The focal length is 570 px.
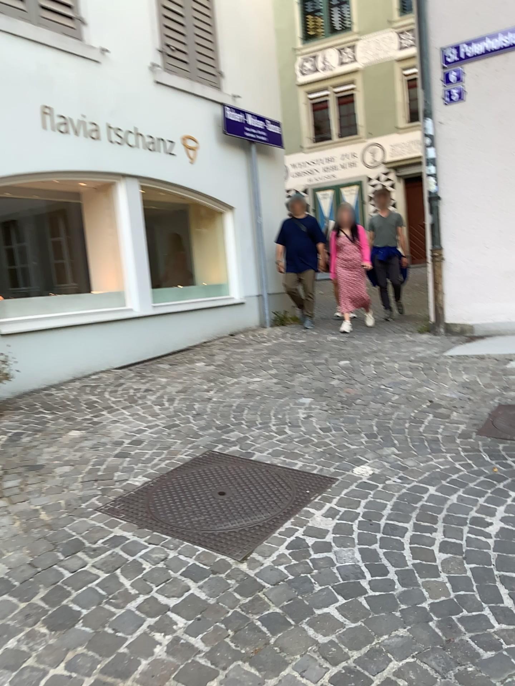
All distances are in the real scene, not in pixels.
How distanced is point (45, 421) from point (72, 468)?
983mm

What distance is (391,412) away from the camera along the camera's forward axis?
3691 millimetres

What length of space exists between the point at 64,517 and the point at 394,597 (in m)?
1.45

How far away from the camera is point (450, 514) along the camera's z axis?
235 cm

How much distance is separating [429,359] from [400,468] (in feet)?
7.55

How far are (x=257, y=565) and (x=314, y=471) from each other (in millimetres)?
862

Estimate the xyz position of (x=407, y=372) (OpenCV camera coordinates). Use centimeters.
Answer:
(121, 30, 458)

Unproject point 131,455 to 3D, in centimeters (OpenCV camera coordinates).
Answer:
(-70, 68, 321)

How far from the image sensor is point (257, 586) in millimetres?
1958

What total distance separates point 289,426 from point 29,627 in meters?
2.04

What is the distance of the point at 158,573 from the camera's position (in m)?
2.07

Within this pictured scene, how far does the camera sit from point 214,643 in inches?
67.3

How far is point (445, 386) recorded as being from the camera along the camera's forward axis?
417 centimetres

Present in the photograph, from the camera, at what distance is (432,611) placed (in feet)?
5.92

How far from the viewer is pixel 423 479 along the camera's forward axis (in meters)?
2.70

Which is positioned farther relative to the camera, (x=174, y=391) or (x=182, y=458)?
(x=174, y=391)

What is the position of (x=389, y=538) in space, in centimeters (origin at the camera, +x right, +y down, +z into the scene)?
(51, 78, 220)

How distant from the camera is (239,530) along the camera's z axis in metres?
2.33

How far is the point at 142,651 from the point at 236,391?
9.18 feet
